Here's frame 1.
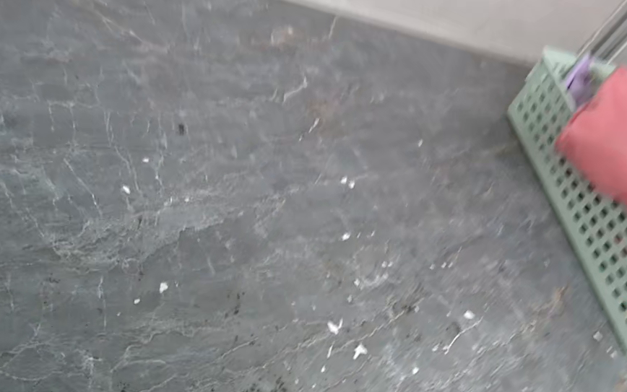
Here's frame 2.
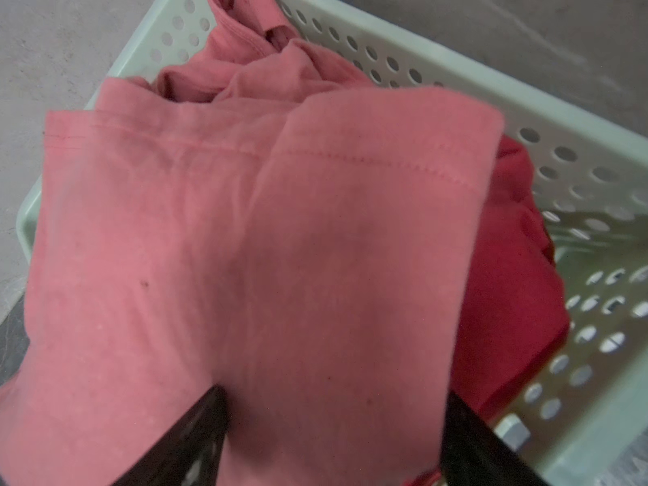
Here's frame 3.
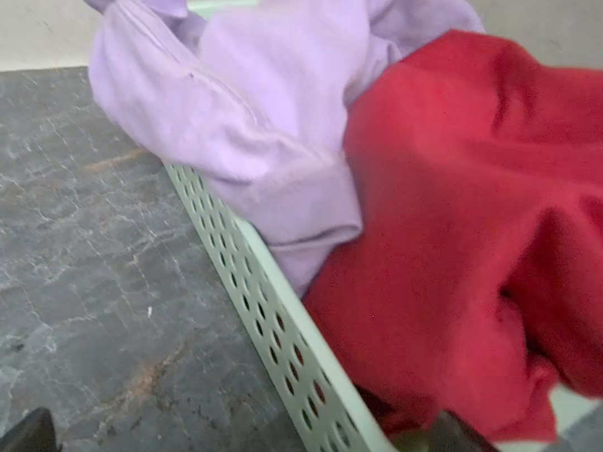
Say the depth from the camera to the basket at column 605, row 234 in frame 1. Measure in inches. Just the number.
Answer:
17.6
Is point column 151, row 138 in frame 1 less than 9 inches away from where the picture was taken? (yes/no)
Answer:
No
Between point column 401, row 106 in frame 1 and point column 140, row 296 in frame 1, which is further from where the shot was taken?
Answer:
point column 401, row 106 in frame 1
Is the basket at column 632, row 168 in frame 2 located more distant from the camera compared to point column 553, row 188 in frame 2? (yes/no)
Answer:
No
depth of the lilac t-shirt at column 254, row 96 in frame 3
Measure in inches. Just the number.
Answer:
5.9
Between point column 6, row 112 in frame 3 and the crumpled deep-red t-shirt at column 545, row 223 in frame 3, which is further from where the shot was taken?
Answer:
point column 6, row 112 in frame 3
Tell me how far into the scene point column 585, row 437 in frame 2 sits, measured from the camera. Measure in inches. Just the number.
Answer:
3.1
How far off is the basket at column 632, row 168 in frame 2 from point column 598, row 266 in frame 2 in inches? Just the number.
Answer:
2.3
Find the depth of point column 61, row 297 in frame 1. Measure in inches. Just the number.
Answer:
11.9
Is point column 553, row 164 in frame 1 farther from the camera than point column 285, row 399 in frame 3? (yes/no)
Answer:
Yes
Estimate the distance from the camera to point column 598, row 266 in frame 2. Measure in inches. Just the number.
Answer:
5.0
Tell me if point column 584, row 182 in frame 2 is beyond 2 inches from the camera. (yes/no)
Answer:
Yes
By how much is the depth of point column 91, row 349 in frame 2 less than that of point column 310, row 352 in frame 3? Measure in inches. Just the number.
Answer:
1.4
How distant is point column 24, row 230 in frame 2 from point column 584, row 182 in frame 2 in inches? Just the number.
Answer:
14.3
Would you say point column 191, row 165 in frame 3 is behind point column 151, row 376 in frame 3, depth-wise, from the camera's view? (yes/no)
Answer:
No
